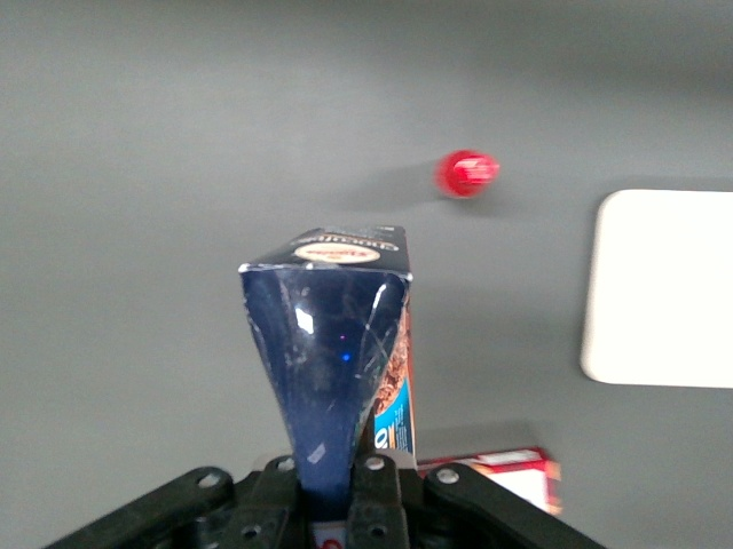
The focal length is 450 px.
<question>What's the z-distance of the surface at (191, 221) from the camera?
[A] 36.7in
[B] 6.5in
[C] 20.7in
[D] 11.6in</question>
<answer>C</answer>
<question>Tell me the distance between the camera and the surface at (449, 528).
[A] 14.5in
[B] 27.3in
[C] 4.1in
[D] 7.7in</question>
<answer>C</answer>
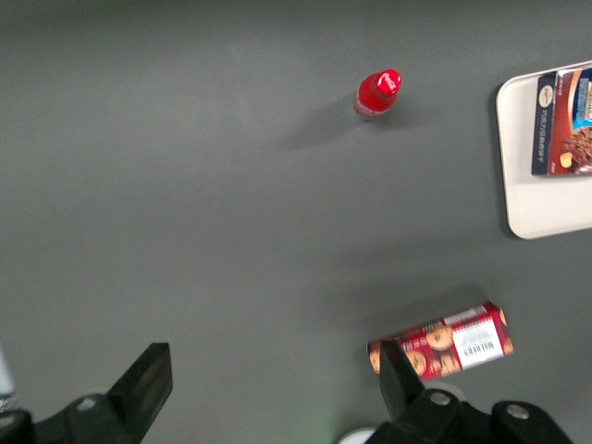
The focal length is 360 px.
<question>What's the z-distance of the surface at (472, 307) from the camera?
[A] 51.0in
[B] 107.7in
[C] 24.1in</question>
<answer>C</answer>
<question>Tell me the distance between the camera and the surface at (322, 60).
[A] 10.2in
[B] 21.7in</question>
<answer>B</answer>
